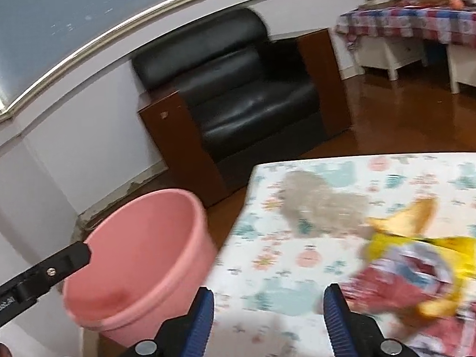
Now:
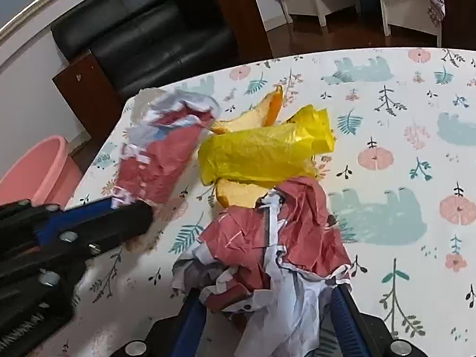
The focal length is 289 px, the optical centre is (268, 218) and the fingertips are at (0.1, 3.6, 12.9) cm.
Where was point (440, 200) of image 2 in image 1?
out of view
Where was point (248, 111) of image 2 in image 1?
[398, 211]
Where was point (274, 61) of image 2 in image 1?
[410, 158]
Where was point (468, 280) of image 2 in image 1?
out of view
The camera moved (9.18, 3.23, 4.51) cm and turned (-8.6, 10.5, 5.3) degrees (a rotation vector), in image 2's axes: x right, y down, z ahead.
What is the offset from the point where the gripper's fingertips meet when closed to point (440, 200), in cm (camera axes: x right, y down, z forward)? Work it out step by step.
Same point in image 1: out of view, so can't triangulate
Depth by eye ~ 14.1 cm
Right of the camera ~ 9.6 cm
Down from the camera ~ -1.0 cm
From the fingertips = (right, down, depth) - fingertips = (9.6, -1.0, 14.1) - (0.1, 3.6, 12.9) = (9.5, -4.6, 1.2) cm
Between the fingers? no
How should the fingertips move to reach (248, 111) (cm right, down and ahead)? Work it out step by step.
Same point in image 1: (398, 211)
Lens distortion: too large to triangulate
Depth by eye ~ 22.7 cm
Right of the camera ~ -1.6 cm
Down from the camera ~ -8.8 cm
From the fingertips = (right, down, depth) - fingertips = (-1.6, -8.8, 22.7) - (0.1, 3.6, 12.9) = (-1.7, -12.4, 9.8) cm
Between the fingers? no
